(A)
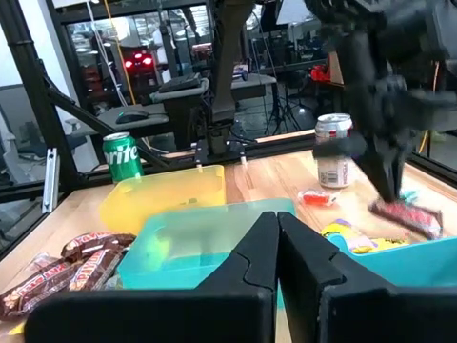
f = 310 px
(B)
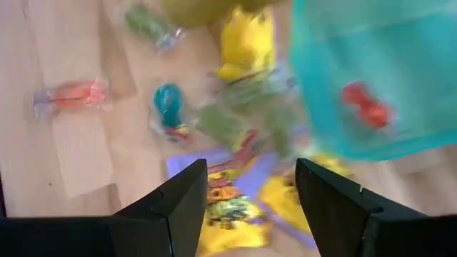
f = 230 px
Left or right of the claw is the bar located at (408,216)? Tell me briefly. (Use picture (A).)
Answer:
The bar located at (408,216)? right.
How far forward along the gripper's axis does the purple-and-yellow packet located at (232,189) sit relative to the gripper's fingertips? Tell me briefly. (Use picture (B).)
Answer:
Something like 2.3 inches.
